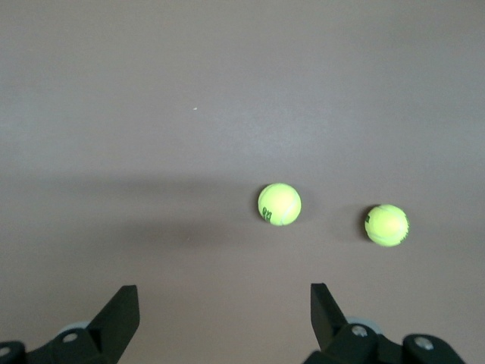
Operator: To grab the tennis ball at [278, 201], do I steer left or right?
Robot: Right for the tennis ball at [278, 201].
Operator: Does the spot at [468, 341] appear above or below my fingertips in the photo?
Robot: In the photo, the spot at [468, 341] is below the fingertips.
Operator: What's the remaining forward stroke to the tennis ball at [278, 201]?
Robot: 29.7 centimeters forward.
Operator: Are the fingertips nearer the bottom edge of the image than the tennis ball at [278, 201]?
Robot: Yes.
